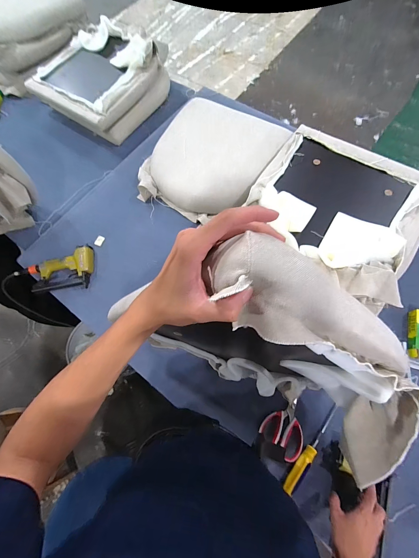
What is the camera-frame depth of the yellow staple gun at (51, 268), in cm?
79.6
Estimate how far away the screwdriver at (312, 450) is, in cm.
58.8
